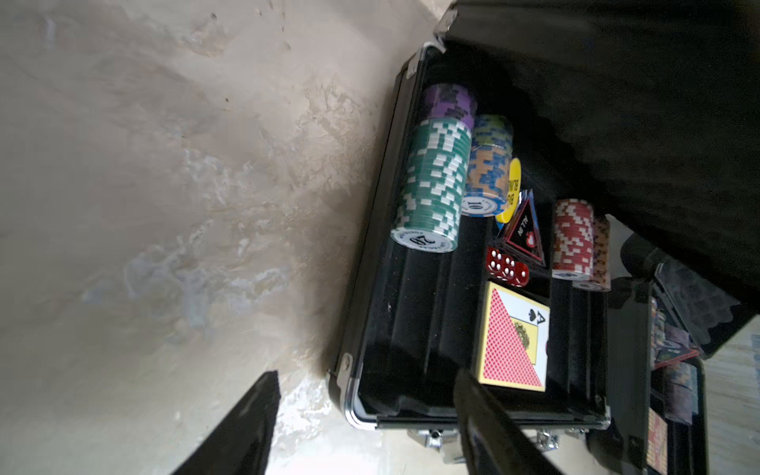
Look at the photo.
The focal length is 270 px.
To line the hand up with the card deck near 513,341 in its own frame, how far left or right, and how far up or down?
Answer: right: 11.4 centimetres, down: 7.7 centimetres
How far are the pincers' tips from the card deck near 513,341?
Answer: 16.1 centimetres
